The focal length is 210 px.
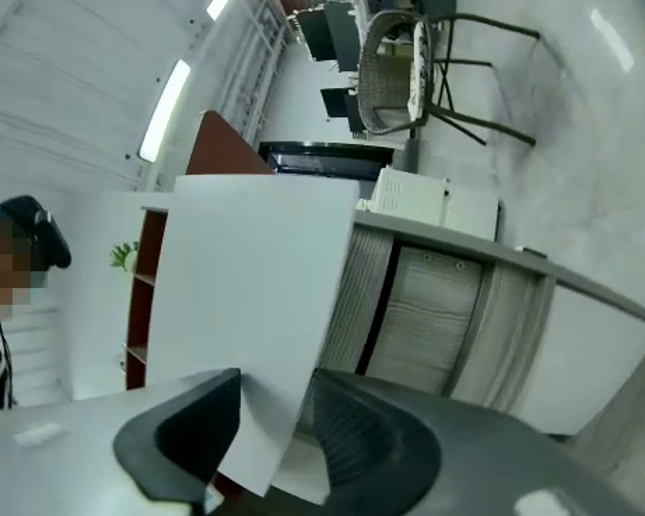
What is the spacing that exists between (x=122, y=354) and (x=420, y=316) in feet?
3.939

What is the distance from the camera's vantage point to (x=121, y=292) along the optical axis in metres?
0.732

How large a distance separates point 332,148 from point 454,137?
2096 millimetres

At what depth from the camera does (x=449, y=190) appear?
797mm

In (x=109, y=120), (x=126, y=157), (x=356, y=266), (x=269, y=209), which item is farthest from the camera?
(x=126, y=157)

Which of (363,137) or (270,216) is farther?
(363,137)

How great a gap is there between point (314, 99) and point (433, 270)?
4104 mm

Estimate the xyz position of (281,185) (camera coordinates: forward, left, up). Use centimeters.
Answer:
(10.6, 2.0, 3.8)

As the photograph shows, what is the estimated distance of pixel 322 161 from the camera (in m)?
3.590

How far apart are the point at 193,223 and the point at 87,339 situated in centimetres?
164.1

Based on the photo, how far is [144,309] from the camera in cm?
62.6

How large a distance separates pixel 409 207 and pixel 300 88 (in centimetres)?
384.2

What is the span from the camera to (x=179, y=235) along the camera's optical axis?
110mm

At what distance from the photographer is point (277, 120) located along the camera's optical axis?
335.1 centimetres

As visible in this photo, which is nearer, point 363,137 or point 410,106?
point 410,106

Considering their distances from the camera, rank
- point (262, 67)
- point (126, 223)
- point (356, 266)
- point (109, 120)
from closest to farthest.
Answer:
point (356, 266), point (126, 223), point (109, 120), point (262, 67)

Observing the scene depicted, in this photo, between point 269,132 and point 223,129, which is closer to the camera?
point 223,129

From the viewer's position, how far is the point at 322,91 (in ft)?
7.664

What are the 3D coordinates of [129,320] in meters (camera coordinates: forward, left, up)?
(0.566, 0.704, -0.238)

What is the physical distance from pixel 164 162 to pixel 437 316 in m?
2.776

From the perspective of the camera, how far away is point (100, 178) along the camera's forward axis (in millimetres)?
1243

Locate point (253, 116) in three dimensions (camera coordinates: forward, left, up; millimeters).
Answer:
(3129, 1063, 2438)

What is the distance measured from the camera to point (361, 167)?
3558 millimetres
